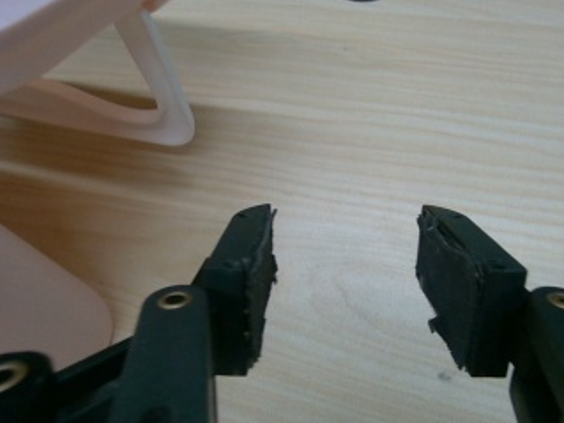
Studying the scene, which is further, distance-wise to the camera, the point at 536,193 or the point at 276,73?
the point at 276,73

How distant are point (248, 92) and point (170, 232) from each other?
110 mm

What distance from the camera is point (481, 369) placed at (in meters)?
0.073

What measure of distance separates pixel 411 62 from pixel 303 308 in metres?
0.182

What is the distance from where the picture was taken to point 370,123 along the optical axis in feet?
0.751

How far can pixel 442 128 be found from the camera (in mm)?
219

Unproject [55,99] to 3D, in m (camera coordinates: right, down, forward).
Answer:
(-0.145, -0.072, 0.259)

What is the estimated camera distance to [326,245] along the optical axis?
190 mm

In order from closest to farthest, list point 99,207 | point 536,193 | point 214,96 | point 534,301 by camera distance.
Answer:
point 534,301
point 536,193
point 99,207
point 214,96

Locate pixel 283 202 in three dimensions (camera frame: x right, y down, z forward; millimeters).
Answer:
(1, -5, 207)

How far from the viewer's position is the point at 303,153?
0.735 ft

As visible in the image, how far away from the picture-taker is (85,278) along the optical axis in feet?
0.655

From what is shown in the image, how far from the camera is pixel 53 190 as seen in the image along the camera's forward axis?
0.235m

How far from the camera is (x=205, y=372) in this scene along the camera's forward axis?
0.176 ft

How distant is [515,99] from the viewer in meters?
0.223

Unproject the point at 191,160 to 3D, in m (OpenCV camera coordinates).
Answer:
(-0.053, -0.031, 0.233)

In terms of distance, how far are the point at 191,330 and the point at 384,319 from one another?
123 millimetres

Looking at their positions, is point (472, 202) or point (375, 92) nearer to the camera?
point (472, 202)

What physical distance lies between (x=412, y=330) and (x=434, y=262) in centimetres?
8.6

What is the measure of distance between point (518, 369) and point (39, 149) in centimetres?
28.1

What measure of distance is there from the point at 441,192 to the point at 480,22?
0.159 meters

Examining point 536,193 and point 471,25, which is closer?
point 536,193

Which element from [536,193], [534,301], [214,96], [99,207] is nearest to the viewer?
[534,301]
